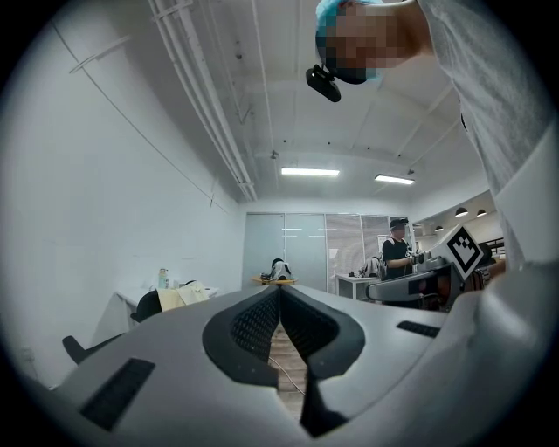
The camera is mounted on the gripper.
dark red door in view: no
pixel of the garment: column 182, row 296
